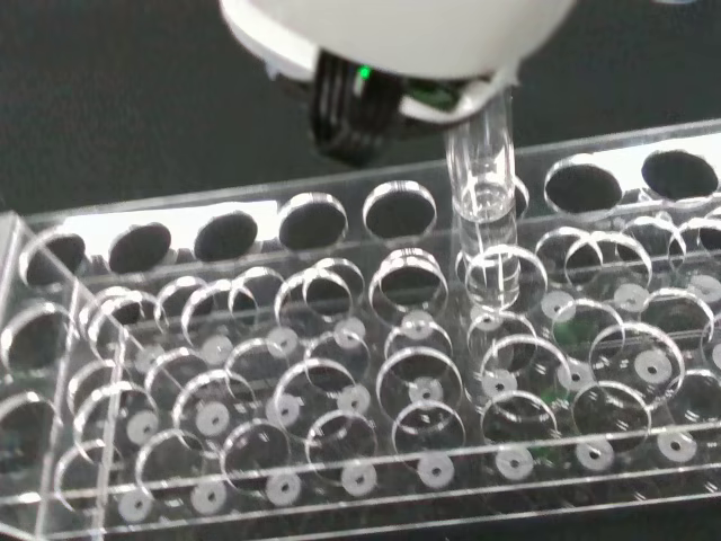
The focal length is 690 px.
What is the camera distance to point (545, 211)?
0.592 ft

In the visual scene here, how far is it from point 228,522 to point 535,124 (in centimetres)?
19.1

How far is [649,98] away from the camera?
28.3 centimetres

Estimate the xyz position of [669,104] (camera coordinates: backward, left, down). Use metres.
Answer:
(-0.280, -0.123, -0.068)

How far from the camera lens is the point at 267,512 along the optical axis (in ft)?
0.704

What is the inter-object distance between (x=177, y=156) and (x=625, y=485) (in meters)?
0.218

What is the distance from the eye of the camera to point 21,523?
18.4cm

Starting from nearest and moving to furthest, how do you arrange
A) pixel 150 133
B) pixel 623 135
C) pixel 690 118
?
pixel 623 135 → pixel 690 118 → pixel 150 133

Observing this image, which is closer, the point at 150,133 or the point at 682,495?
the point at 682,495

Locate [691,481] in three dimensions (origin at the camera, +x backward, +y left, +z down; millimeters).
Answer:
(-203, -96, 62)

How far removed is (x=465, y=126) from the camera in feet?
0.533

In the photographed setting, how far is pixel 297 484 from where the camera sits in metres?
0.215

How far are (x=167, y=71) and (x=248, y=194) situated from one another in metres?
0.166

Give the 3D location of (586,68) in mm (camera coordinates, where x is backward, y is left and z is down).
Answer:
(-296, -95, -87)

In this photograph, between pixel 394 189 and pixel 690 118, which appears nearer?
pixel 394 189

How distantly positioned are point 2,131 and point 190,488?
0.675 ft

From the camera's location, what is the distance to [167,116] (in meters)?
0.315

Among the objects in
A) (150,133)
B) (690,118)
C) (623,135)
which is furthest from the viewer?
(150,133)

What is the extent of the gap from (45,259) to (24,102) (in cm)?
16.5

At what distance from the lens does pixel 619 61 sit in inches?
11.64

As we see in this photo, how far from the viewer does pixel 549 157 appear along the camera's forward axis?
0.601 ft

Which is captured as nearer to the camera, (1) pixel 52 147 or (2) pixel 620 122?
(2) pixel 620 122

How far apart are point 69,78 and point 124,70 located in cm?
2.8
